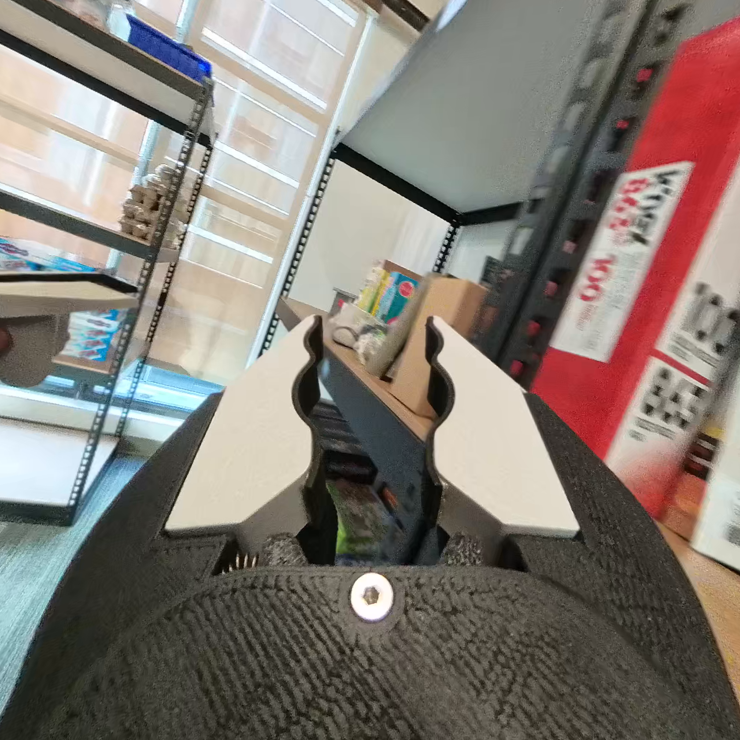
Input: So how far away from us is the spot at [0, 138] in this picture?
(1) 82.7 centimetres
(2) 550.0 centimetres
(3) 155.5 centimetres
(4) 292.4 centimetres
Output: 3
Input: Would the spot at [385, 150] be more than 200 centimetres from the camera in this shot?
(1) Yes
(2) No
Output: 2
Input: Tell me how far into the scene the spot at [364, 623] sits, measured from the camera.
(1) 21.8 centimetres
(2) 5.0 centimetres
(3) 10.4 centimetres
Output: 2
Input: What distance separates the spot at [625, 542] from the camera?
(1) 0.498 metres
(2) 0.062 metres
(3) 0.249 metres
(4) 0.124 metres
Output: 2
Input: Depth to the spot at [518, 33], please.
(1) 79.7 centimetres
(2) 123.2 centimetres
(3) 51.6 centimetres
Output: 3
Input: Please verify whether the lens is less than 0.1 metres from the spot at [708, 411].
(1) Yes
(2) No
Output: 2
